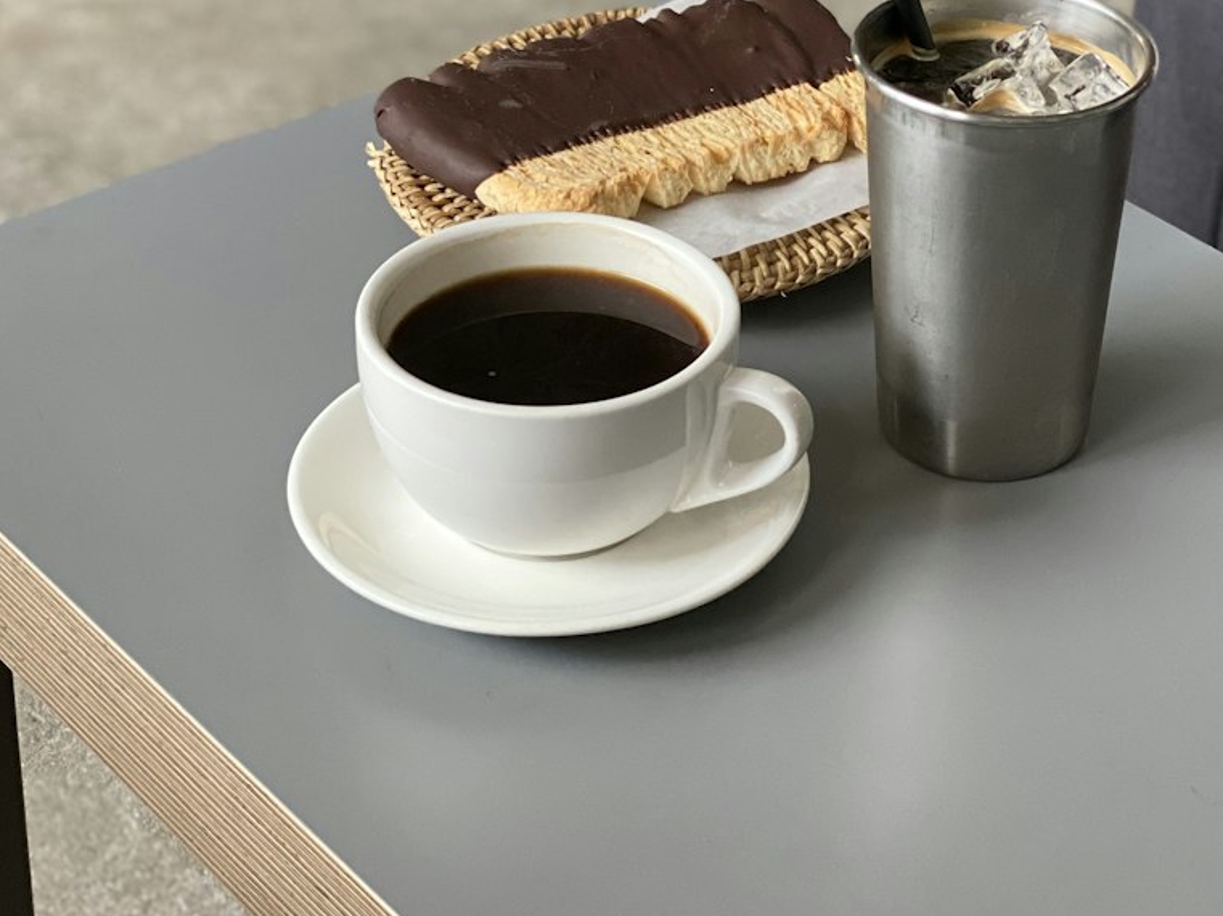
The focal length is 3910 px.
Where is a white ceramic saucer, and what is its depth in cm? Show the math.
Location: (502, 584)
Edge pixels: (291, 516), (767, 563)
Apparent size = √((767 - 291)² + (563 - 516)²) = 478 px
Actual size ≈ 14.1 cm
Distance = focal length · actual size / apparent size = 3910 · 14.1 / 478 = 115.3 cm
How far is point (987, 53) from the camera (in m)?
1.206
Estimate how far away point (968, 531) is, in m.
1.191
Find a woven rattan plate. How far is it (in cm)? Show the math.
Location: (746, 265)
Edge pixels: (373, 145), (865, 256)
Apparent size = √((865 - 373)² + (256 - 145)²) = 504 px
Actual size ≈ 16.6 cm
Distance = focal length · actual size / apparent size = 3910 · 16.6 / 504 = 128.8 cm
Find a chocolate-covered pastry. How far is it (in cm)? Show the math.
Location: (638, 106)
Edge pixels: (389, 140), (857, 76)
Apparent size = √((857 - 389)² + (140 - 76)²) = 472 px
Actual size ≈ 15.9 cm
Distance = focal length · actual size / apparent size = 3910 · 15.9 / 472 = 131.7 cm
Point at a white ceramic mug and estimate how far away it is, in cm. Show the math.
Location: (569, 442)
Edge pixels: (360, 365), (810, 434)
Apparent size = √((810 - 360)² + (434 - 365)²) = 455 px
Actual size ≈ 13.2 cm
Distance = focal length · actual size / apparent size = 3910 · 13.2 / 455 = 113.4 cm
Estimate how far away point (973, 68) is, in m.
1.198
